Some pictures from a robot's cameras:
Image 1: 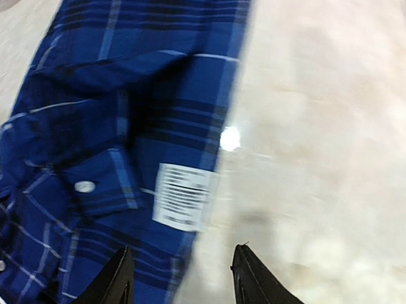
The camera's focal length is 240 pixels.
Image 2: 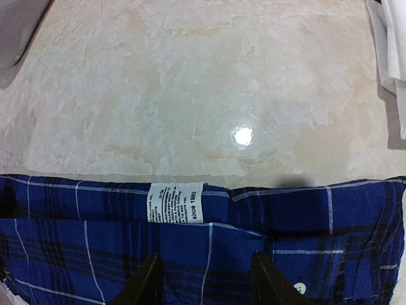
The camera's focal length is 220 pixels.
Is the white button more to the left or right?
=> right
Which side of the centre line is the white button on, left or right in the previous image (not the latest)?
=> left
